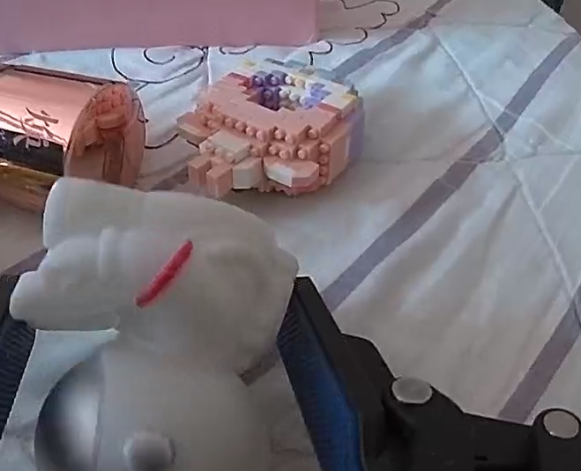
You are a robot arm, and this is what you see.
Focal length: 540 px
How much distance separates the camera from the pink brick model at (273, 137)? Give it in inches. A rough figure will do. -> 6 inches
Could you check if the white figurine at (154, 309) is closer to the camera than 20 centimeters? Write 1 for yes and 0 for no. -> 1
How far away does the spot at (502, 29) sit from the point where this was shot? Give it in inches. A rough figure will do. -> 10 inches
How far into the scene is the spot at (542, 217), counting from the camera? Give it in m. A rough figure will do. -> 0.17 meters
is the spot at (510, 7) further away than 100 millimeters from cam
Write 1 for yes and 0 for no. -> 1
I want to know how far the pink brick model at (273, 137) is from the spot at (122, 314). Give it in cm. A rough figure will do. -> 8 centimeters
